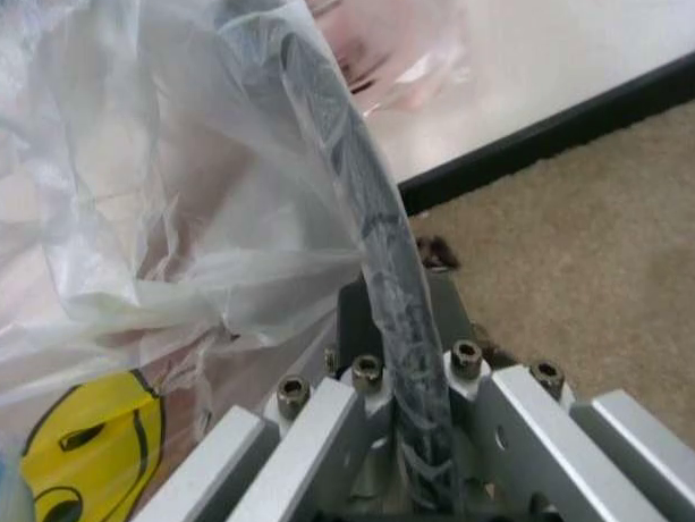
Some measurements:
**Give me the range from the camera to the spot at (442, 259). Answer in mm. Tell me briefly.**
Somewhere near 467 mm.

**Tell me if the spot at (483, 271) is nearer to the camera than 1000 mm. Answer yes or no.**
yes

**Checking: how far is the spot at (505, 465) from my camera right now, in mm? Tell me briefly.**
It's 78 mm away.

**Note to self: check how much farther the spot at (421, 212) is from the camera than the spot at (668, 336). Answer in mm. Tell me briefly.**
By about 146 mm.

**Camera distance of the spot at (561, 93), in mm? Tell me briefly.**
408 mm from the camera.

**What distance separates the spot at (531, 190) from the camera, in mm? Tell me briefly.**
I'd estimate 453 mm.

